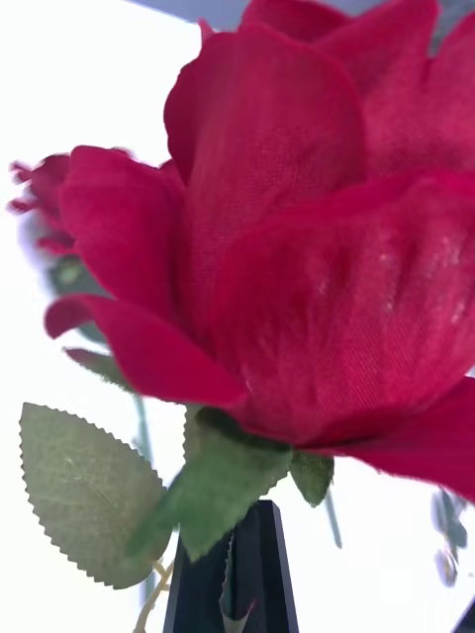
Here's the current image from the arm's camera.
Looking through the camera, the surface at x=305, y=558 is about 0.354 m away.
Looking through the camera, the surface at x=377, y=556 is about 0.416 m away.
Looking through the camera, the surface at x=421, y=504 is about 0.477 m away.
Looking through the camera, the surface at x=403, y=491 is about 0.458 m away.
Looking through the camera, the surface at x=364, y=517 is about 0.411 m away.
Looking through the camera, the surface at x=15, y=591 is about 0.222 m away.
